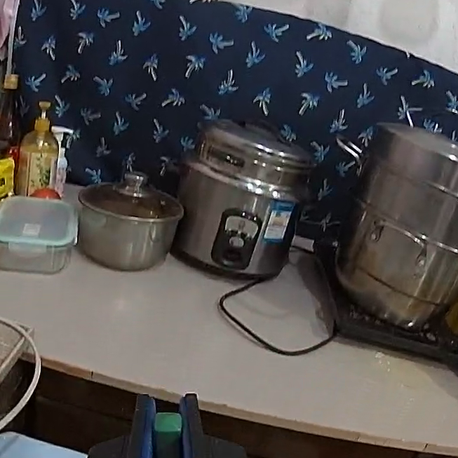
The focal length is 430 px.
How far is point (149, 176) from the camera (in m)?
1.04
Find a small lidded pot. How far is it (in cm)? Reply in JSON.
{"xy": [128, 225], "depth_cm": 69.3}
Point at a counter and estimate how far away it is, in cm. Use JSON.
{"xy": [152, 330], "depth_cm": 62.0}
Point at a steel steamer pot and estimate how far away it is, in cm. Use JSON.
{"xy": [426, 229], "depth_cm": 58.9}
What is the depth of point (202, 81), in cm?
88.2
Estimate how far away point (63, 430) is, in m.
0.74
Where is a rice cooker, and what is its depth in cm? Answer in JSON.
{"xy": [247, 200], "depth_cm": 71.2}
